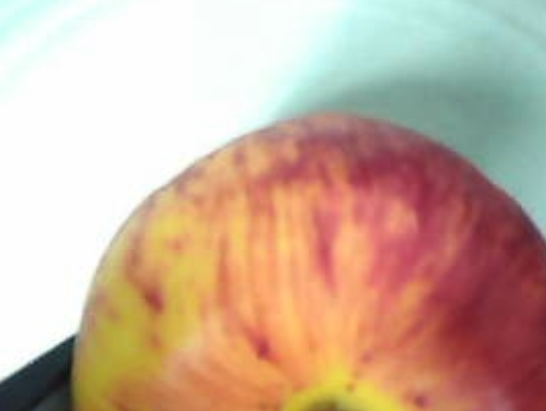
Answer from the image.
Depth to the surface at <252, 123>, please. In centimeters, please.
17.0 centimetres
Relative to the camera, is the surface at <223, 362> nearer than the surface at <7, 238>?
Yes
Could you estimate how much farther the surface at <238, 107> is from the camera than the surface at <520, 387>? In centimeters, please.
7.0 centimetres
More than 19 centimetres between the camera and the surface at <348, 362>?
No
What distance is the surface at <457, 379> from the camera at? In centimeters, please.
9.8 centimetres
